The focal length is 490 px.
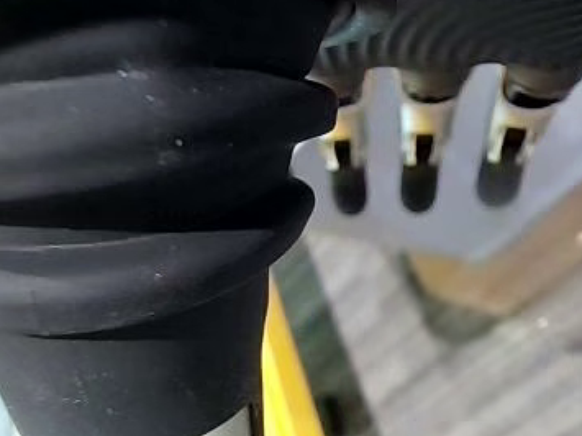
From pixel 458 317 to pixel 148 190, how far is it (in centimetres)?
65.6

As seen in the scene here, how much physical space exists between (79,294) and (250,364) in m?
0.026

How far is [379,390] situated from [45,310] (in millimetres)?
714

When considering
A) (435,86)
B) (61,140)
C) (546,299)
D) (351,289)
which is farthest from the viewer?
(351,289)

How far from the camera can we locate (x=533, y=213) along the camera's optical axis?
0.463 metres

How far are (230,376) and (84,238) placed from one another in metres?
0.026

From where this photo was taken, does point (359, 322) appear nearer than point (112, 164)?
No

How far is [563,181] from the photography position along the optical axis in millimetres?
435

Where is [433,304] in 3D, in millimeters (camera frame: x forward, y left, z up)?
(676, -202, -123)

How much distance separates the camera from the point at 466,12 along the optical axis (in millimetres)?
84

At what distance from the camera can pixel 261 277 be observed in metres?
0.066

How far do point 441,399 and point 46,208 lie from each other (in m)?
0.671

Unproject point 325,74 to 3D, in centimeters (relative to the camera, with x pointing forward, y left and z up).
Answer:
(10.2, -0.7, 2.8)

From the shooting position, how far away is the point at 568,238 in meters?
0.543

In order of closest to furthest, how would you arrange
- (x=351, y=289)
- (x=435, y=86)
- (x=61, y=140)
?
(x=61, y=140)
(x=435, y=86)
(x=351, y=289)

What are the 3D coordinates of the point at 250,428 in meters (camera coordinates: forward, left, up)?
(0.073, 0.006, -0.031)

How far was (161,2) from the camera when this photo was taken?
4.7cm

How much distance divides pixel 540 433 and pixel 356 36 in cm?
60.6

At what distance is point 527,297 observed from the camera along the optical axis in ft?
1.916

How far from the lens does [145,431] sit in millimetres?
62

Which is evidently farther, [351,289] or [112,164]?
[351,289]

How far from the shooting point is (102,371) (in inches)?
2.29

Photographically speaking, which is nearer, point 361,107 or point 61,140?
point 61,140
